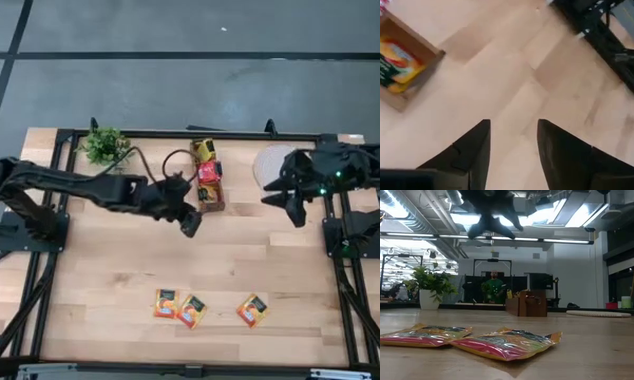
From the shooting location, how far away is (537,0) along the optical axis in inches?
18.11

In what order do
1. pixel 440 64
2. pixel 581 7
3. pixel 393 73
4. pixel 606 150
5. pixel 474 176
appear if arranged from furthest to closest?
pixel 581 7 → pixel 606 150 → pixel 440 64 → pixel 393 73 → pixel 474 176

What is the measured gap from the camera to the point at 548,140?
0.090 metres

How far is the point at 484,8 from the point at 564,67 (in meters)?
0.196

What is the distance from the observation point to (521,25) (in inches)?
16.13

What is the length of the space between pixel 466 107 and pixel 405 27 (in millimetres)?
131

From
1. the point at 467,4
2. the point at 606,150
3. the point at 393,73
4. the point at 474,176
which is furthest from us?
the point at 606,150

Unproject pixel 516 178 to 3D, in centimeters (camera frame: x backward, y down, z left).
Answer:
(-30.5, 12.2, -1.2)

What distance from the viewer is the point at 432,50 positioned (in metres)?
0.244

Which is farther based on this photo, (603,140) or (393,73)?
(603,140)

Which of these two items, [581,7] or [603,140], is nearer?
[603,140]

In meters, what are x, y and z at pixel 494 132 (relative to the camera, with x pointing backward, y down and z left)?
(-0.310, 0.055, 0.019)

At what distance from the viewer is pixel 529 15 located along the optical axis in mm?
431

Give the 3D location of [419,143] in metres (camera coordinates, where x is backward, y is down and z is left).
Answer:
(-0.252, 0.060, 0.109)

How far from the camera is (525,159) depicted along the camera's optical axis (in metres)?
0.323

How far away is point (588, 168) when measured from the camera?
64mm

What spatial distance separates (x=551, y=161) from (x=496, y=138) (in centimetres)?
22.5

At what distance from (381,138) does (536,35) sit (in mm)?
328

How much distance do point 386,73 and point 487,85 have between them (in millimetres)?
153

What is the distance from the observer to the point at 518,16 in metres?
0.414

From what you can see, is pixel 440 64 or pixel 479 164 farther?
pixel 440 64

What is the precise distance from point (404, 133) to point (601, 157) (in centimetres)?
23.6

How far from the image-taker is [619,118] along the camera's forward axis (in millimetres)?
477
